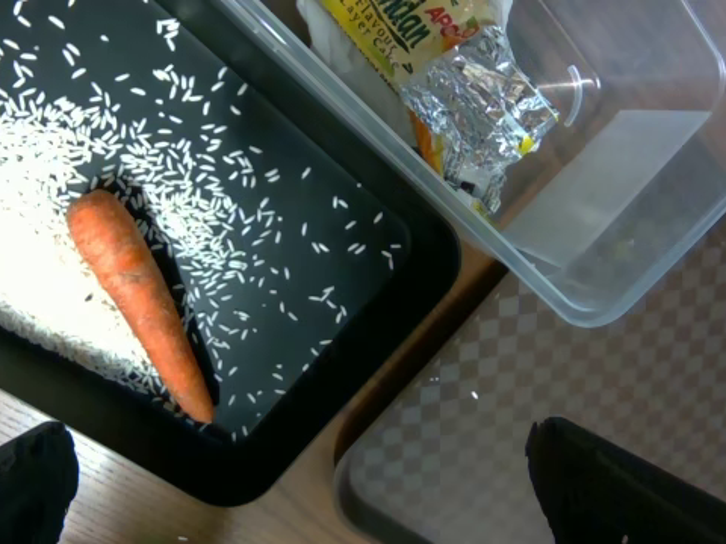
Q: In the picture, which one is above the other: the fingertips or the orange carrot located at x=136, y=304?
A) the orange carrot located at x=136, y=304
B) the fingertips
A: A
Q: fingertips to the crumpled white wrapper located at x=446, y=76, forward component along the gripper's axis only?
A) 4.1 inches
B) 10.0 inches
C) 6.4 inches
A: C
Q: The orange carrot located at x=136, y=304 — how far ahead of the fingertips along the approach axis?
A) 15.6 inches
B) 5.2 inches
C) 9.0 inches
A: B
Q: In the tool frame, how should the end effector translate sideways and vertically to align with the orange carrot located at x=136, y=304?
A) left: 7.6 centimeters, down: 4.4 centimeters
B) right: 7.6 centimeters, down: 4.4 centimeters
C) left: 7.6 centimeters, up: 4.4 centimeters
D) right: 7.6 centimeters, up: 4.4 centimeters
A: A
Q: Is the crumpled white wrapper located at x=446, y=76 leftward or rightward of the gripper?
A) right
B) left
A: A
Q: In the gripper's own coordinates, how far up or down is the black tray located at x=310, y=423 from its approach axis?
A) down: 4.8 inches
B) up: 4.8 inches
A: A
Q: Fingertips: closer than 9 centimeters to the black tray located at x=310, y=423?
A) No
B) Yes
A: A
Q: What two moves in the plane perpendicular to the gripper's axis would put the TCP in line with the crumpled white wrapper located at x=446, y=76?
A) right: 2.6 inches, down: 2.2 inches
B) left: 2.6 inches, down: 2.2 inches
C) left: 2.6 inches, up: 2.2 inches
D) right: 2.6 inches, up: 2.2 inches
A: D
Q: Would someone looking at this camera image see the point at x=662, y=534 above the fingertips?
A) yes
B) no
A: B
